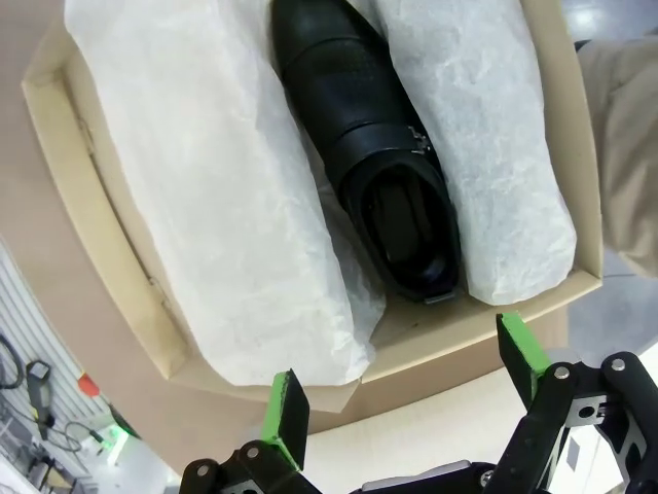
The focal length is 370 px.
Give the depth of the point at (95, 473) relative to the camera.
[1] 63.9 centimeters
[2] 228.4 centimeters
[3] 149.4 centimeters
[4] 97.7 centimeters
1
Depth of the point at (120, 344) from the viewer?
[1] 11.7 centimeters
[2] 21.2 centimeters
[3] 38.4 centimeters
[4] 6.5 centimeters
3
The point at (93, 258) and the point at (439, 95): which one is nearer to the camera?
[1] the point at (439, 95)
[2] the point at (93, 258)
1
